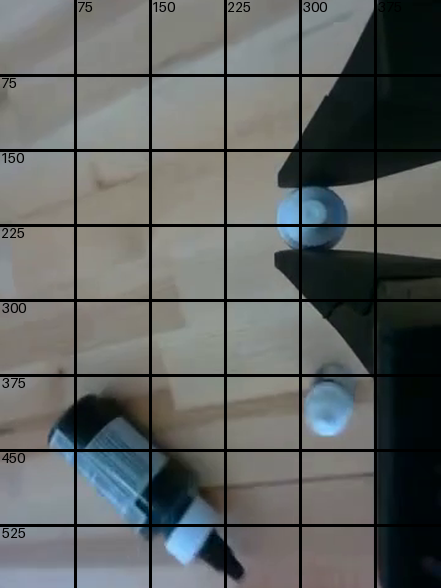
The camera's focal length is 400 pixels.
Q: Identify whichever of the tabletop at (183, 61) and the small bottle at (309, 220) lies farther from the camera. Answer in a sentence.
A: The tabletop is more distant.
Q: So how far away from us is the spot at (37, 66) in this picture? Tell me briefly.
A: Roughly 0.217 m.
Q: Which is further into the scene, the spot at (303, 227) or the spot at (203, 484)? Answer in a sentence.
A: The spot at (203, 484) is further away.
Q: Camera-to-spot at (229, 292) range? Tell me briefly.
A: 0.197 m from the camera.
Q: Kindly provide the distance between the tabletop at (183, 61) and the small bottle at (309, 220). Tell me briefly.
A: About 0.143 m, straight-line.
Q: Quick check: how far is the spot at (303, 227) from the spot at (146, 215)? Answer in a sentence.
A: My estimate is 0.129 m.
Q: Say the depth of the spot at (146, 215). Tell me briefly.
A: About 0.206 m from the camera.
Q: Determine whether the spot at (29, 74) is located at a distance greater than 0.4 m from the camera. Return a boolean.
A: False
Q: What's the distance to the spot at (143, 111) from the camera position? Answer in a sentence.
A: Its depth is about 0.200 m.
